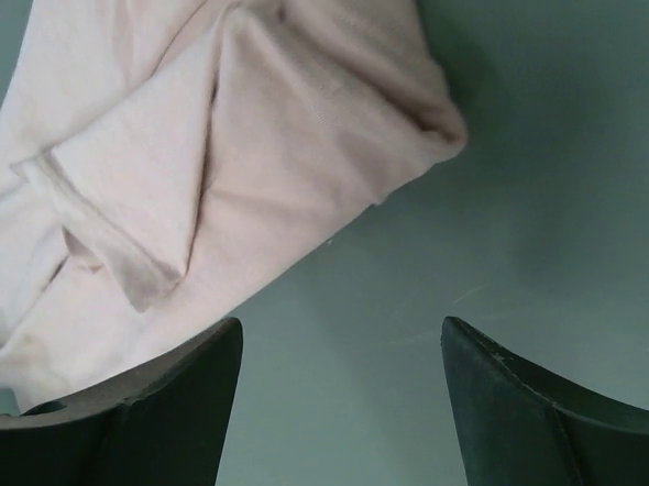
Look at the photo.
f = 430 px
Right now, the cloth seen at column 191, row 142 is 11.2 cm from the gripper tips.
